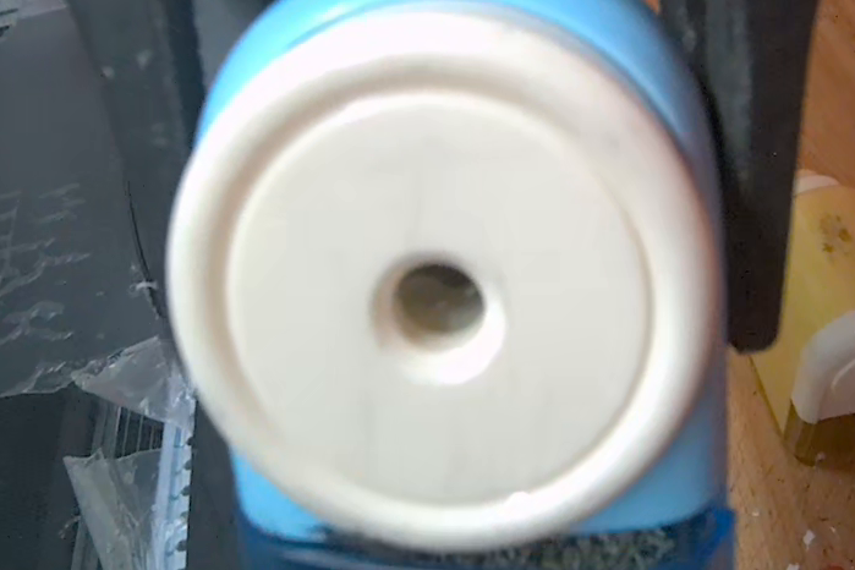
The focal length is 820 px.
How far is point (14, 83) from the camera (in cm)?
55.8
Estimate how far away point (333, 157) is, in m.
0.068
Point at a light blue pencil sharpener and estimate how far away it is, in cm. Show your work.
Pixel: (443, 228)
Edges: (188, 372), (722, 351)
Span in the image = sqrt((722 - 188)**2 + (372 - 351)**2) = 534 px
True span ~ 4.7 cm
Depth = focal length * true span / span in the image = 820 * 4.7 / 534 = 7.2 cm
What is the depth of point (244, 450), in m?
0.076
